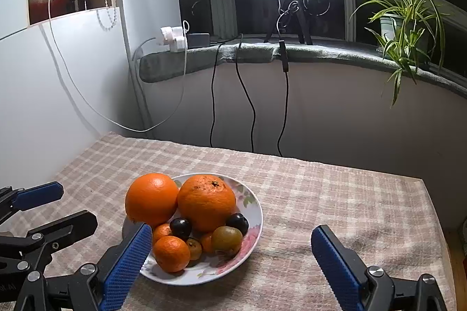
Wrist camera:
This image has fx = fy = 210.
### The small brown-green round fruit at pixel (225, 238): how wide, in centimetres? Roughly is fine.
It's about 3 cm across.

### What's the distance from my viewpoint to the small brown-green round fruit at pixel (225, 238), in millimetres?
Its depth is about 206 mm.

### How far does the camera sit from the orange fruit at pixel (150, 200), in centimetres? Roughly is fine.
That's 23 cm.

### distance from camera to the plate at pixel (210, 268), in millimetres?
I'd estimate 201 mm.

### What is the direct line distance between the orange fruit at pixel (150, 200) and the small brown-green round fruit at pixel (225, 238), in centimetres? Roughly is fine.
About 9 cm apart.

